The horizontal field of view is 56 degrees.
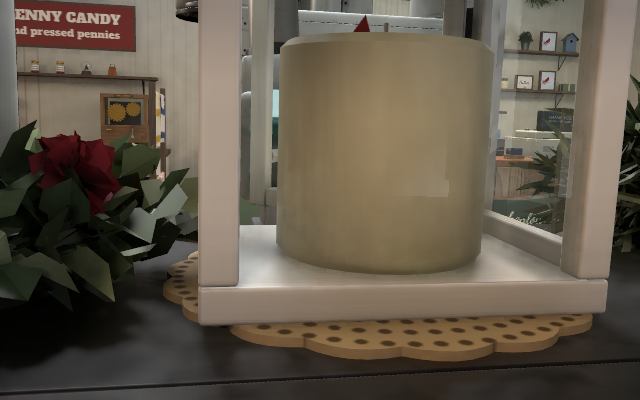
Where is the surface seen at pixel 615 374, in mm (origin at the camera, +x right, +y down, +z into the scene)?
(79, 47, 161)

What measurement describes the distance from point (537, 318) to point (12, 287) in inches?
6.33

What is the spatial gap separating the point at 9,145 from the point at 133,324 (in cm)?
7.0

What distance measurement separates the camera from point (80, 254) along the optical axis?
192 mm

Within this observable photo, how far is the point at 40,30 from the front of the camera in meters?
4.936

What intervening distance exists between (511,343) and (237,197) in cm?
9.0

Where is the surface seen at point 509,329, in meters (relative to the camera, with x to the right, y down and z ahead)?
(0.058, 0.040, 0.185)

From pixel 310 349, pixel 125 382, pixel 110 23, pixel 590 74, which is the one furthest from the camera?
pixel 110 23

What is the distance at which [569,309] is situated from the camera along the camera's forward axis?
200 mm

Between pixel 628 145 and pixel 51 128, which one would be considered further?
pixel 51 128

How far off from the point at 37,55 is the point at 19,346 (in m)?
5.446

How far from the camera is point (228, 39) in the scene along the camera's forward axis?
0.553 ft

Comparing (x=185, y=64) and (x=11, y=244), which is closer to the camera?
(x=11, y=244)

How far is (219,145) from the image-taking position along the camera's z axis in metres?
0.172

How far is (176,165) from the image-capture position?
530.2cm

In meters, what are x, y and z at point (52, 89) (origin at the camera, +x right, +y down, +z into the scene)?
(-2.233, -0.922, 5.030)

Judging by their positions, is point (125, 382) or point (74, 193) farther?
point (74, 193)

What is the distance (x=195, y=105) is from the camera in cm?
526.1

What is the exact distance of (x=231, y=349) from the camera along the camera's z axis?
0.561 feet

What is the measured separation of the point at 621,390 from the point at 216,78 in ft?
0.441

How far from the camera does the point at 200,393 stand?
0.471ft

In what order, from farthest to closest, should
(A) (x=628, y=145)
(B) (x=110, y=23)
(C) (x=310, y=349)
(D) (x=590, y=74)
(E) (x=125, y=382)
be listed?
(B) (x=110, y=23) → (A) (x=628, y=145) → (D) (x=590, y=74) → (C) (x=310, y=349) → (E) (x=125, y=382)

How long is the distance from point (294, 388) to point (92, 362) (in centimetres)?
5.5
